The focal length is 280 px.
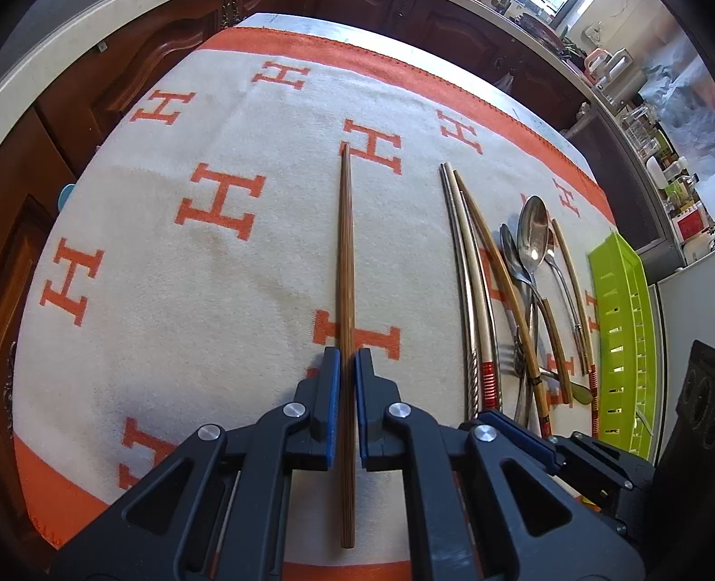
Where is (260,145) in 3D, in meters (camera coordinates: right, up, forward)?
(-0.063, 0.094, 0.155)

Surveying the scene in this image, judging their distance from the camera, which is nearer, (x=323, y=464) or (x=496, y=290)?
(x=323, y=464)

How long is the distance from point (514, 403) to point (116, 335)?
238 mm

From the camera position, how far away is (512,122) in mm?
280

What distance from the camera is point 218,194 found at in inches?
5.41

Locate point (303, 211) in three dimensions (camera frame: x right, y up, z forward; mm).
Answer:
(-30, 44, 150)

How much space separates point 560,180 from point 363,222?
0.304 m

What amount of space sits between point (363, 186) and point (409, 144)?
67 mm

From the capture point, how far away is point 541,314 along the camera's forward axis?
183 millimetres

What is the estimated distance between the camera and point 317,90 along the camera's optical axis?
0.616 ft

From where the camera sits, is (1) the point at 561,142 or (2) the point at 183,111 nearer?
(2) the point at 183,111

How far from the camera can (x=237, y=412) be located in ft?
0.361

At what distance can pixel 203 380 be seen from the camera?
0.110m

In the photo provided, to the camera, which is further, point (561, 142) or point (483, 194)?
point (561, 142)

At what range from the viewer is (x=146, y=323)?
107 mm

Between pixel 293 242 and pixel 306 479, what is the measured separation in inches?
4.75

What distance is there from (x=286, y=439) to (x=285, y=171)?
14.5cm

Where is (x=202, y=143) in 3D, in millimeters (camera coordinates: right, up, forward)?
(-102, 96, 144)

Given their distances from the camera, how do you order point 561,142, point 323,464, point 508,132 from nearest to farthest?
point 323,464 → point 508,132 → point 561,142

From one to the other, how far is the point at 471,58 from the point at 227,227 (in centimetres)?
96.4

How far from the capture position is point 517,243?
18.7 centimetres

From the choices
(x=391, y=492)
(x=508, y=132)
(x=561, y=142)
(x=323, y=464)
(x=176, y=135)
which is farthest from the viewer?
(x=561, y=142)

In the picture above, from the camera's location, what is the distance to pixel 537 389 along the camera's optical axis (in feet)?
0.493
